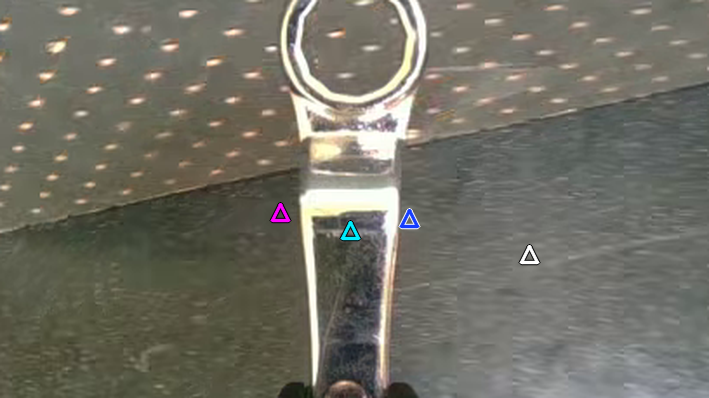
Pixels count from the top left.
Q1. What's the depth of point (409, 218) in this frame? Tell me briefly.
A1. Close to 29.8 centimetres.

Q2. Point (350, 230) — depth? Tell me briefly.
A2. Estimated at 7.9 centimetres.

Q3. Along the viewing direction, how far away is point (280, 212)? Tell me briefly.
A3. Its depth is about 30.6 centimetres.

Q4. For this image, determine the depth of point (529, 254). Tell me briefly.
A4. Approximately 28.6 centimetres.

